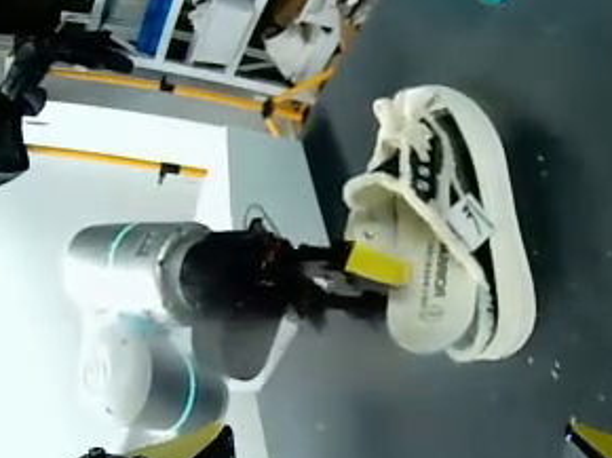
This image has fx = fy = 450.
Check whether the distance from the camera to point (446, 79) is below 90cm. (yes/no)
Yes.
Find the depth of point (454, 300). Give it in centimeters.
28.3cm.
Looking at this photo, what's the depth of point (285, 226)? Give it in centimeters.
60.9cm.
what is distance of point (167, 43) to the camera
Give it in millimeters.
2215mm.
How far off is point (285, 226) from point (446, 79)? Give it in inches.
11.4in.
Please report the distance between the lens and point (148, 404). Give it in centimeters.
35.7cm.
